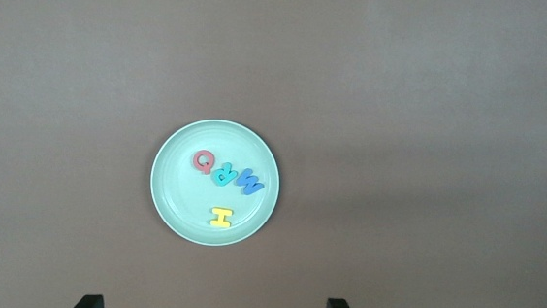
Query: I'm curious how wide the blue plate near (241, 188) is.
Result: approximately 19.9 cm
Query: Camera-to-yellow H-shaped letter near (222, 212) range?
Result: approximately 61.0 cm
